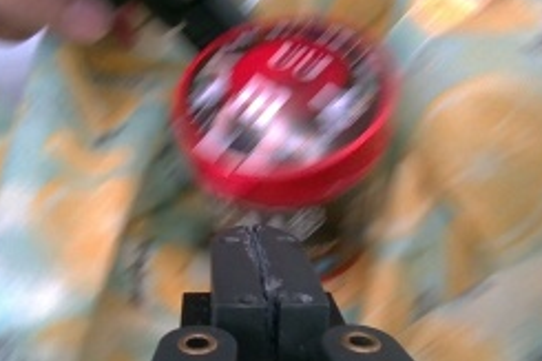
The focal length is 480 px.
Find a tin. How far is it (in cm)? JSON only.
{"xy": [286, 109], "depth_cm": 13.5}
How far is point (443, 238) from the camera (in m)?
0.16
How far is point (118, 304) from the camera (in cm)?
20.0
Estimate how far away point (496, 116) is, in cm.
15.7
